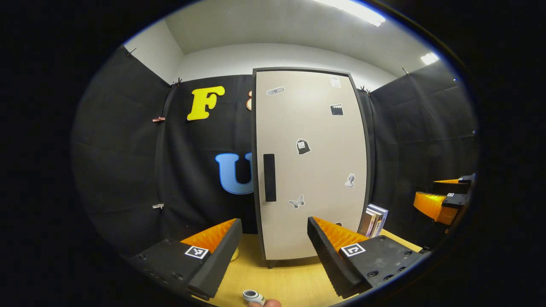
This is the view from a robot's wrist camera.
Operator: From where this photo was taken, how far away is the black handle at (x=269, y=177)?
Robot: 37.1 centimeters from the camera.
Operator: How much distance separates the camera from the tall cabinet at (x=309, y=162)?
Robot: It's 38.2 centimeters away.
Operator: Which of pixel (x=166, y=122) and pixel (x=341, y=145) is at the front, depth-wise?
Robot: That's pixel (x=341, y=145).
